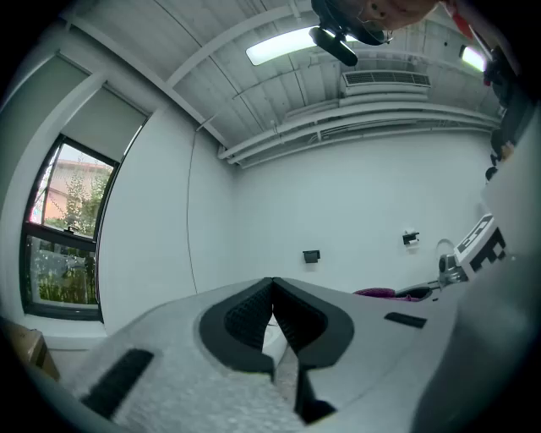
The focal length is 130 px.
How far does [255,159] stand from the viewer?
2034 millimetres

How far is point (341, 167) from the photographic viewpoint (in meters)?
1.470

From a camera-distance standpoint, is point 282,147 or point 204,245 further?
point 282,147

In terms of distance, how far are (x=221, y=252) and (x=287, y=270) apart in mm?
874

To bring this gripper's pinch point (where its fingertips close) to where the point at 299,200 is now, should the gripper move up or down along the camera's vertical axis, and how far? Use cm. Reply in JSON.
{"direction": "up", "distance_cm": 24.3}

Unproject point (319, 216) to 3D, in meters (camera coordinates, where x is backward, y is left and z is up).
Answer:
(-1.447, -0.568, -0.013)

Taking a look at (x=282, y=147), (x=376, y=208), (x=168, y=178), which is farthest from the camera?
(x=282, y=147)

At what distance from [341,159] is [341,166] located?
11.2 centimetres

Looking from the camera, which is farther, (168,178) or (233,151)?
(233,151)

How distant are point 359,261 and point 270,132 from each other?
184.0cm

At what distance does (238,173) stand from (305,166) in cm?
115.6

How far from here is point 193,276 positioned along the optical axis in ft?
3.702

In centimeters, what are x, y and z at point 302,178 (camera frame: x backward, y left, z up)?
(-164.7, -42.1, 49.5)

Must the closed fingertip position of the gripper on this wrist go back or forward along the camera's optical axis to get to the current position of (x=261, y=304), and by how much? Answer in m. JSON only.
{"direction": "back", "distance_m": 0.024}

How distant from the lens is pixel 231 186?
2.027m

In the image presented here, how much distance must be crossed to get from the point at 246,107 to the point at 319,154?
1199 mm

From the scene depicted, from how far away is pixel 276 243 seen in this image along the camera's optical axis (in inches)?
62.22

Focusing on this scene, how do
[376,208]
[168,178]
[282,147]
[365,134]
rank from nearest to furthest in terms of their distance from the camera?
1. [168,178]
2. [376,208]
3. [365,134]
4. [282,147]

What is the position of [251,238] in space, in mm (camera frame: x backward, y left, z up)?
(-1741, 266, -309)

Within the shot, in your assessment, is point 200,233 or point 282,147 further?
point 282,147

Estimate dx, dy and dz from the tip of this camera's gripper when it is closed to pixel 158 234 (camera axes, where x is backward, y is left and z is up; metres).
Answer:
(-0.795, 0.990, -0.112)

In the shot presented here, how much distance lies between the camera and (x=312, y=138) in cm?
163.8

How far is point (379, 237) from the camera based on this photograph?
1.130 m

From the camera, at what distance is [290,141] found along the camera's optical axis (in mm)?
1862

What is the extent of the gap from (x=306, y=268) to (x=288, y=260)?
23.0cm

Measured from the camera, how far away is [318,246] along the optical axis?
54.24 inches

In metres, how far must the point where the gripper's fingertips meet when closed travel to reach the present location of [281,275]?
1.511
